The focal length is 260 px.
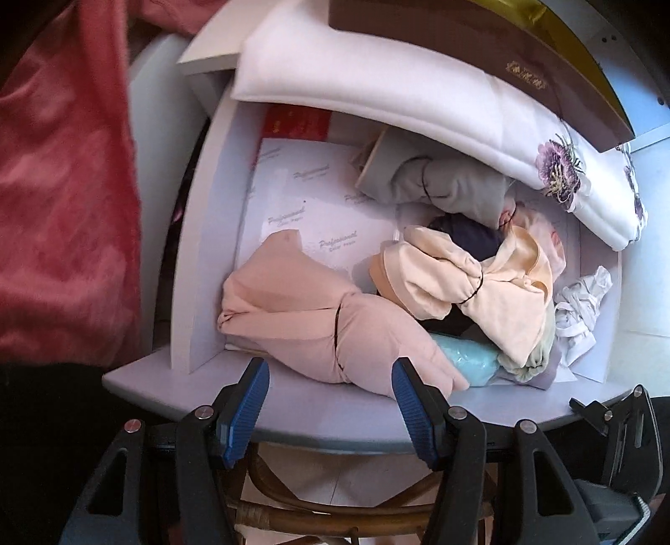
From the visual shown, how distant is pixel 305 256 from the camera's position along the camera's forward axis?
186 millimetres

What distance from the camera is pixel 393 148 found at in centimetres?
16.5

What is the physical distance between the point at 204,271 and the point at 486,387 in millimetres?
253

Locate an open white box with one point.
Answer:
(201,268)

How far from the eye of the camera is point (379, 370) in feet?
0.478

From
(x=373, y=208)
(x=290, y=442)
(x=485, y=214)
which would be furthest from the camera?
(x=373, y=208)

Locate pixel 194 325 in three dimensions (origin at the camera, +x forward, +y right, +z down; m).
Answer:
(0.163, -0.094, 0.027)

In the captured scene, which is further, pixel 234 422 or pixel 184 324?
pixel 184 324

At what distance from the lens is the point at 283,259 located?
18.3cm

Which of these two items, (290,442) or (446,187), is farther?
(446,187)

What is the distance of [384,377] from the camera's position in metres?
0.146

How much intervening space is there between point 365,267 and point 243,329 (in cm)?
11.7

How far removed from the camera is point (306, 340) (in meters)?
0.156

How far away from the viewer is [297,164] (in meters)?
0.232

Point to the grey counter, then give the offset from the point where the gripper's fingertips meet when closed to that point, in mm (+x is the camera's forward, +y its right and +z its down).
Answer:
(318, 413), offset (0, -5, 35)

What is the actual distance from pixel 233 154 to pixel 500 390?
12.19 inches

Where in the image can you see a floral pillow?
(419, 97)

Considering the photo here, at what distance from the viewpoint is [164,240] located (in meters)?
0.202

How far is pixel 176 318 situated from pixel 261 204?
13.1 cm

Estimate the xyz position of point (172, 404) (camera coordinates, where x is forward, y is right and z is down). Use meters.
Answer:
(0.110, -0.084, 0.063)
